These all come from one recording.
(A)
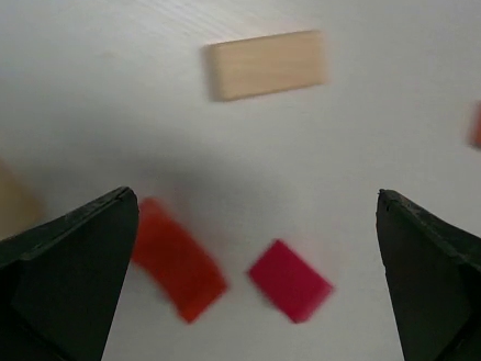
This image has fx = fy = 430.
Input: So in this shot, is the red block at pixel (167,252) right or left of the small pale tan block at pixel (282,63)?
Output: Left
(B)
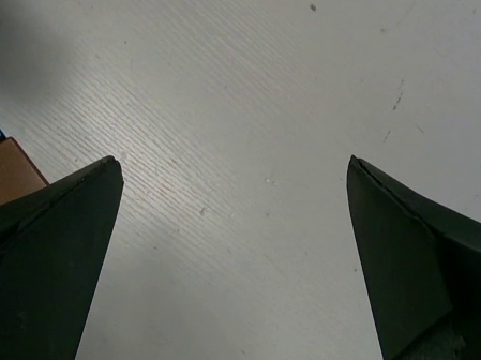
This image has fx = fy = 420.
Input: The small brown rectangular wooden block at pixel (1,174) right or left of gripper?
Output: Left
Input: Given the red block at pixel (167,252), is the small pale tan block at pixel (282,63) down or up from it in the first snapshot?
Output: Up
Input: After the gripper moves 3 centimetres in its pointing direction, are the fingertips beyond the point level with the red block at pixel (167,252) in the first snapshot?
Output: Yes
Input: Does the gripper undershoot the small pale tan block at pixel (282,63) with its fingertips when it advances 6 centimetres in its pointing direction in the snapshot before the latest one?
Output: Yes
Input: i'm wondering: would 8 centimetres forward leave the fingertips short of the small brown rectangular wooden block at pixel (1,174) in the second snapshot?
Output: No
